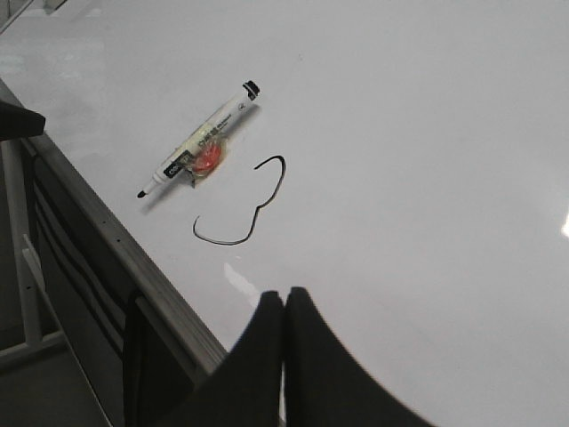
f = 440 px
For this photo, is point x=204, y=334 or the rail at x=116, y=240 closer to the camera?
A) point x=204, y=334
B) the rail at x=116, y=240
A)
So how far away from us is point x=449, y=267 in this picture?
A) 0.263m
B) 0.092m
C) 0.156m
A)
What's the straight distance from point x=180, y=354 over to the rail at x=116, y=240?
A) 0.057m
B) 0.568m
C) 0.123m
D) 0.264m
C)
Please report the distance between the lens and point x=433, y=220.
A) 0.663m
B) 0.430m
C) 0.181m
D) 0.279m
D)
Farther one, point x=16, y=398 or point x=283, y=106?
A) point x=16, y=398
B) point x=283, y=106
A)
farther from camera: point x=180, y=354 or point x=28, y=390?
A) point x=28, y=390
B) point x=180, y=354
A)
